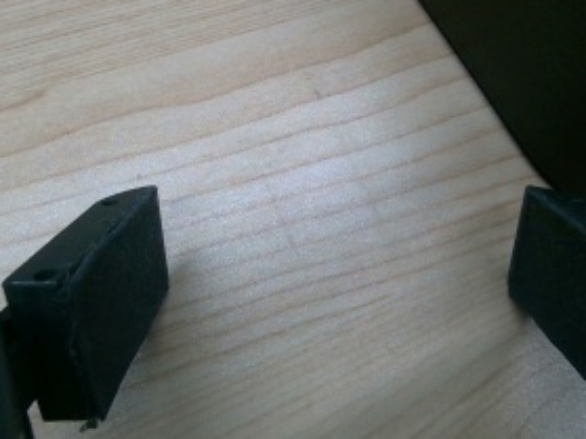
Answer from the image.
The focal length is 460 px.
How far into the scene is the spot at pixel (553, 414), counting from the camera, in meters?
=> I'd estimate 0.088 meters.
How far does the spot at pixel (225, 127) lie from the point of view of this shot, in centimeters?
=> 11.9 centimeters, roughly.
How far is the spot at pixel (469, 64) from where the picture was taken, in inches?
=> 4.9 inches.
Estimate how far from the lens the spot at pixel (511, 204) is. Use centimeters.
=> Its depth is about 10.8 centimeters.
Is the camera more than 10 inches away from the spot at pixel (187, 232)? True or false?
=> False.
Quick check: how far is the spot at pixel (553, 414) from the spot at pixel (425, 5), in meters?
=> Straight line: 0.113 meters.
